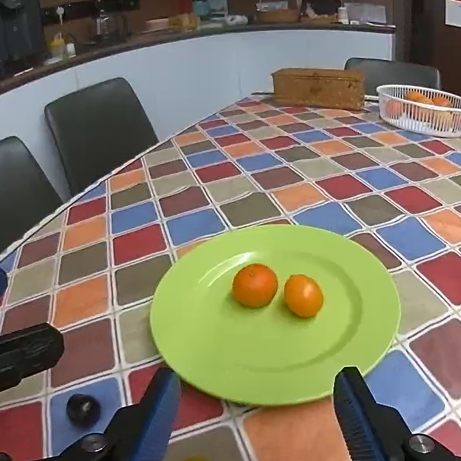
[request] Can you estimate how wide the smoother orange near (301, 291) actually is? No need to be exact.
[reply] ~4 cm.
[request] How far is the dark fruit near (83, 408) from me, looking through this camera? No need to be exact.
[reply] ~23 cm.
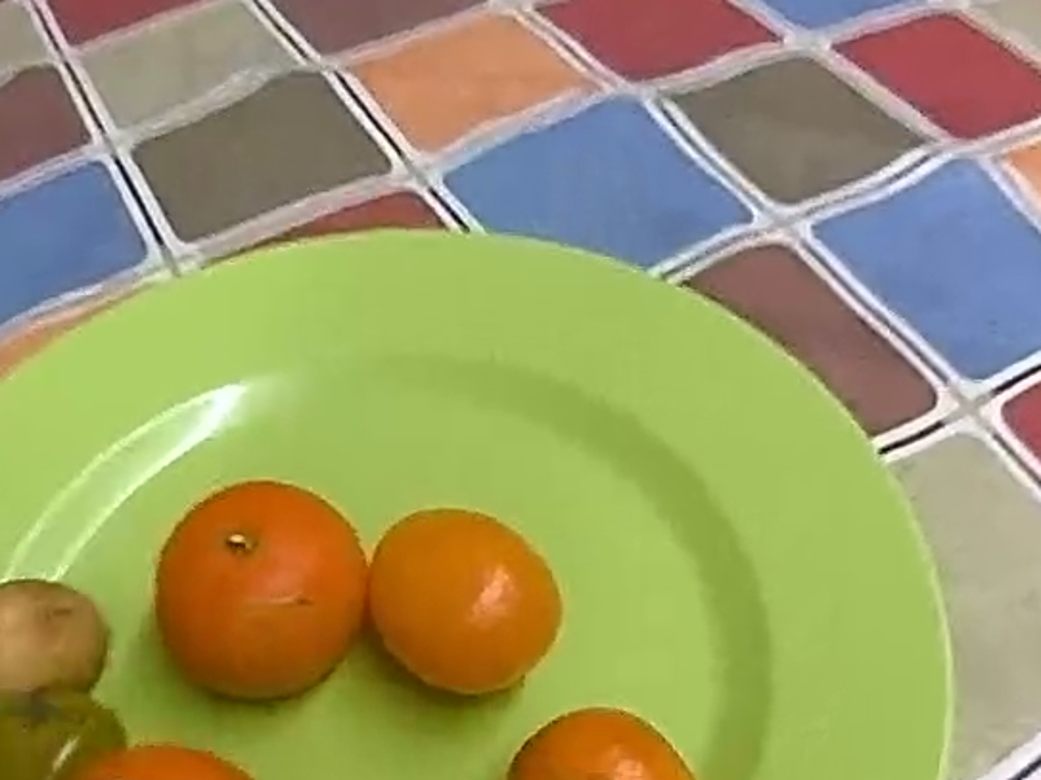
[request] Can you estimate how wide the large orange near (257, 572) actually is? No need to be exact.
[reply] ~4 cm.
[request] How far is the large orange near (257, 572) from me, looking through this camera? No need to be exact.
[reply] ~21 cm.
